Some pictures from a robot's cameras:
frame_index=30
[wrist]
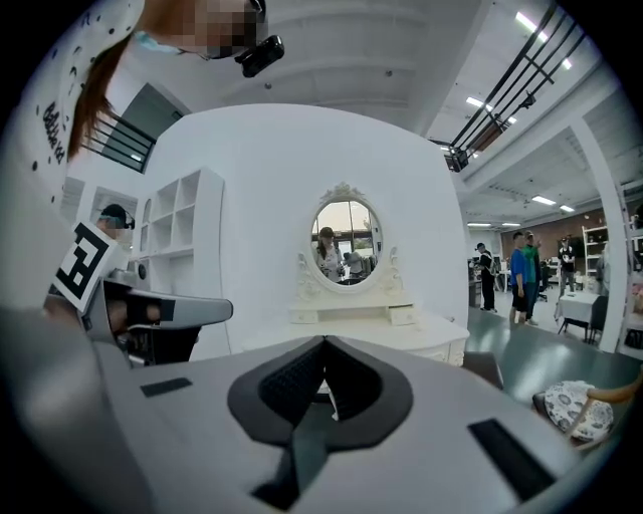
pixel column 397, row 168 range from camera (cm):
93.2
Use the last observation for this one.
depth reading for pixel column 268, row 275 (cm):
100.1
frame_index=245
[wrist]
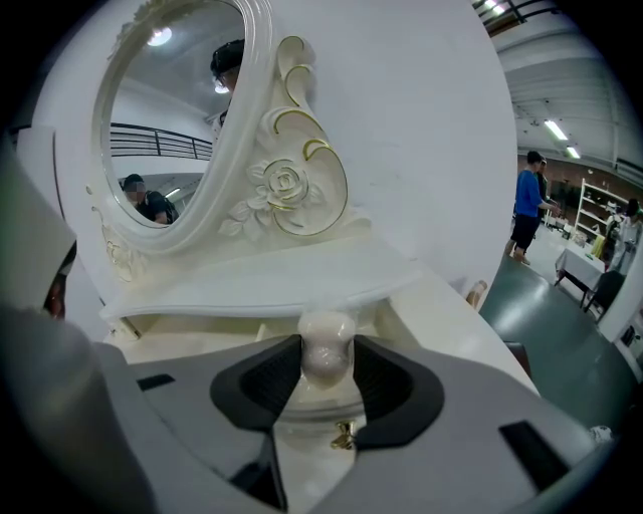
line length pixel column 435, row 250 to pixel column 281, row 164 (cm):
33.7
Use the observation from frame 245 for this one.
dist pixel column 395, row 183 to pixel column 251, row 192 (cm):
22.6
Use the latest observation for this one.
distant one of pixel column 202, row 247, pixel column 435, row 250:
pixel column 435, row 250
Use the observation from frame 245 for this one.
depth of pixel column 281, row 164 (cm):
17.4
